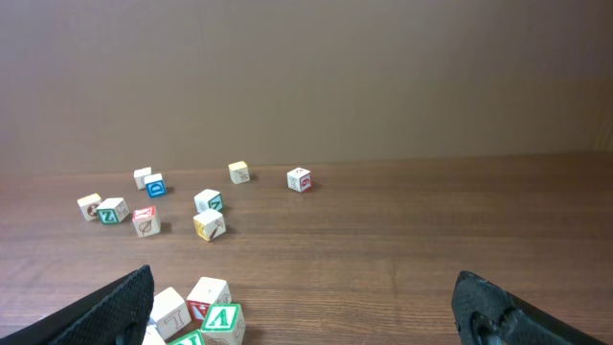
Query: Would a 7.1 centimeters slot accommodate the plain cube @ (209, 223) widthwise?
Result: yes
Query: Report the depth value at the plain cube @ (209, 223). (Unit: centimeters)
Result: The plain cube @ (209, 223) sits about 42.1 centimeters away.
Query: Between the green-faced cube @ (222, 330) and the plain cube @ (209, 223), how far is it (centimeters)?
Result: Straight line: 17.9 centimeters.
